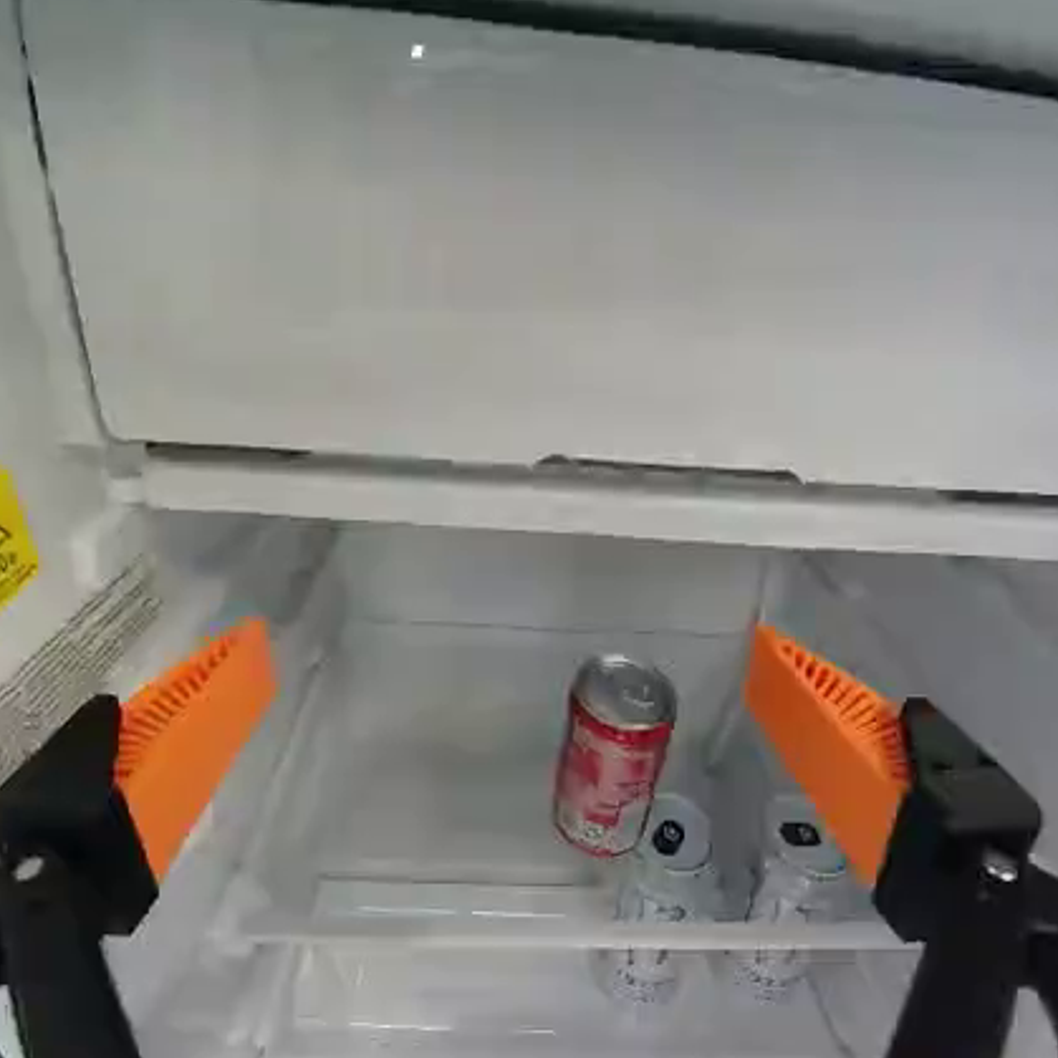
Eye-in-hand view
Would the red can at (612, 766) go between two walls 120 mm apart? Answer yes or no. -> Yes
What's your best estimate of how long the red can at (612, 766) is? Reply in plain English. -> It's 114 mm long.
